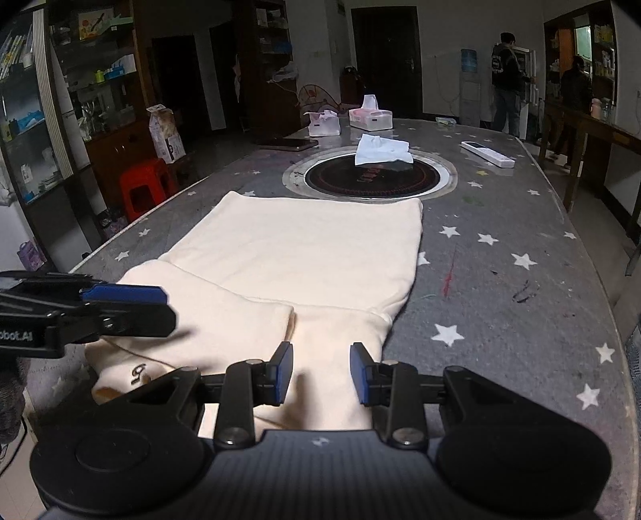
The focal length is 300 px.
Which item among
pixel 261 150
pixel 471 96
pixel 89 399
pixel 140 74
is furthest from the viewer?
pixel 471 96

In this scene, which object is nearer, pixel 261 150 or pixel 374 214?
pixel 374 214

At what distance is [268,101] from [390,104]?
1.987 meters

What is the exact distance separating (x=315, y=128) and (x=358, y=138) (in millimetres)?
132

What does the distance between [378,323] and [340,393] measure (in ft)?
0.185

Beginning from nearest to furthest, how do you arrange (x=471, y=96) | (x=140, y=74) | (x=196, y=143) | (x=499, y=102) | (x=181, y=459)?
1. (x=181, y=459)
2. (x=140, y=74)
3. (x=499, y=102)
4. (x=471, y=96)
5. (x=196, y=143)

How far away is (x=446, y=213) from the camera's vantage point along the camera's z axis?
1.164 ft

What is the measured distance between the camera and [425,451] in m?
0.051

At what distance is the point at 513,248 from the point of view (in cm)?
28.4

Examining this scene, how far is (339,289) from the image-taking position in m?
0.253

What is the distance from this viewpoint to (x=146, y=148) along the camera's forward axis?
6.135 ft

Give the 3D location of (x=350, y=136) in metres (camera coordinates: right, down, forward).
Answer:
(0.081, -0.372, 0.722)

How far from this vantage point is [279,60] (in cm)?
324.2

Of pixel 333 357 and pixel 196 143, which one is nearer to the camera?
pixel 333 357

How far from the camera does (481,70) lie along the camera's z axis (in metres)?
3.111

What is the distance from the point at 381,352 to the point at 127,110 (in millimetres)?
2612

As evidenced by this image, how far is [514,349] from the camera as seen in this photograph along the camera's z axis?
0.615 feet

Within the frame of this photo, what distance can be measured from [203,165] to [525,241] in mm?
3520

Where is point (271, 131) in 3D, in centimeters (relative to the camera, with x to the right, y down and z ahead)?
(-64.3, -190.6, 353.7)

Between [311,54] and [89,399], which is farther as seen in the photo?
[311,54]

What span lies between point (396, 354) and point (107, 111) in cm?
258.7

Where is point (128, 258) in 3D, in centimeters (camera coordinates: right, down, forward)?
(-26.7, -2.5, 35.2)

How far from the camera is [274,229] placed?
1.135ft
